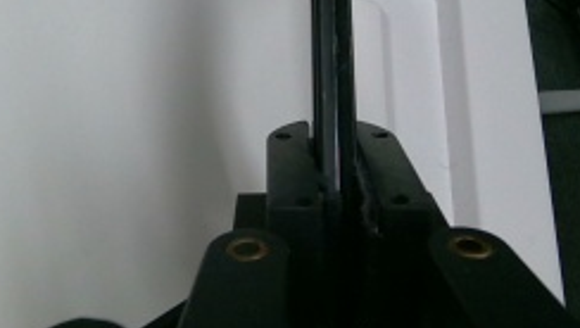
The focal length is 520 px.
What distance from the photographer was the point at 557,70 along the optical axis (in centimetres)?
161.7

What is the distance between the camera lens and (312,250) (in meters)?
0.079

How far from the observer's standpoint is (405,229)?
78 millimetres

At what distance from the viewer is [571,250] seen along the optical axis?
1489 mm

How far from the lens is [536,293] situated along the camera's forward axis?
0.208 ft

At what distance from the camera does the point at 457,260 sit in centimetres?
7.0

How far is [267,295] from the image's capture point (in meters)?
0.063

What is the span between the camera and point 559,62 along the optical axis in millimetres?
1628

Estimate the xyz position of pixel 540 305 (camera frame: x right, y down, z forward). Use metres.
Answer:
(0.029, 0.016, 0.062)

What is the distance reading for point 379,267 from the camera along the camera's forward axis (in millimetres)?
79
